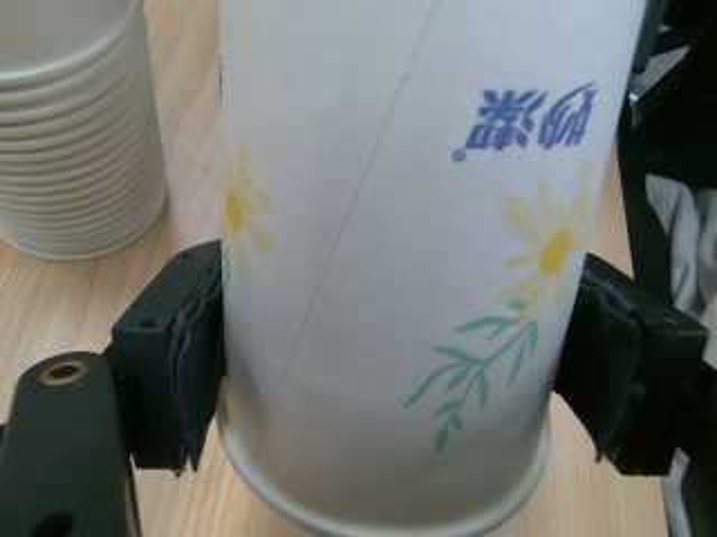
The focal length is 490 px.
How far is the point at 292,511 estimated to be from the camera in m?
0.084

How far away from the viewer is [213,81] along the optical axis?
0.791ft

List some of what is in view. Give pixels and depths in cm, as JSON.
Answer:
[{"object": "cup", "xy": [395, 278], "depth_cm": 6.2}]

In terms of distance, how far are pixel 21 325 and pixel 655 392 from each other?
19.4cm

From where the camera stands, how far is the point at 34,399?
59 millimetres

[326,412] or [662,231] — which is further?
[662,231]

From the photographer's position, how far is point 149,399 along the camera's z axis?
0.070 m

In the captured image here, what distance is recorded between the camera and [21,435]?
2.13 inches

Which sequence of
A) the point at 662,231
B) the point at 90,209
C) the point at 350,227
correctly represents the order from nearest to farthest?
the point at 350,227, the point at 90,209, the point at 662,231

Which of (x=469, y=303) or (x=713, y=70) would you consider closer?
(x=469, y=303)

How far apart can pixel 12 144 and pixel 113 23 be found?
0.139ft

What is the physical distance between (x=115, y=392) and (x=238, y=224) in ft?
0.093

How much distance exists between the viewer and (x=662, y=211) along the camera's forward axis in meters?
0.336

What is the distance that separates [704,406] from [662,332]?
0.036 ft

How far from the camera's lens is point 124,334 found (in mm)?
67

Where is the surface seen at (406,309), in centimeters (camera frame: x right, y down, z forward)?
(0.6, 0.5, 6.3)

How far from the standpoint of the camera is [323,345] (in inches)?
2.66

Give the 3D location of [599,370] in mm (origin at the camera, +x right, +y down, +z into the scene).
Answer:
(39, 17, 81)
